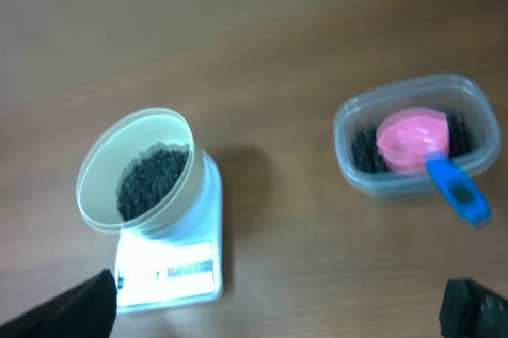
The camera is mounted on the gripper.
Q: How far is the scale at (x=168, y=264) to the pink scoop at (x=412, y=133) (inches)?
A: Best guess: 13.2 in.
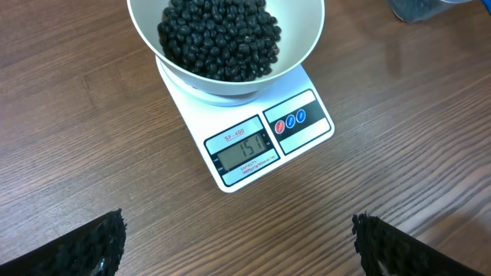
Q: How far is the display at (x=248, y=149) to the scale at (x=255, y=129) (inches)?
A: Best guess: 0.9 in.
